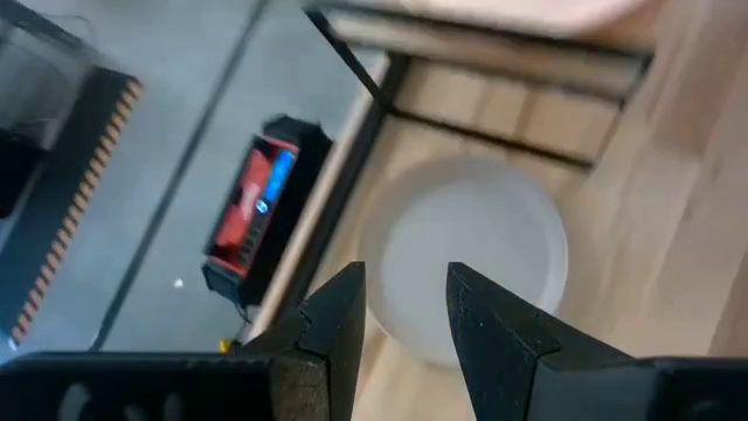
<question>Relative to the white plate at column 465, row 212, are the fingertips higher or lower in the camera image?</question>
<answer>lower</answer>
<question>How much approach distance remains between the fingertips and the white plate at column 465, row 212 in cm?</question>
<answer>24.1</answer>
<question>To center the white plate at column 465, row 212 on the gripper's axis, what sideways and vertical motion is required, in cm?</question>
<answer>right 7.4, down 6.6</answer>
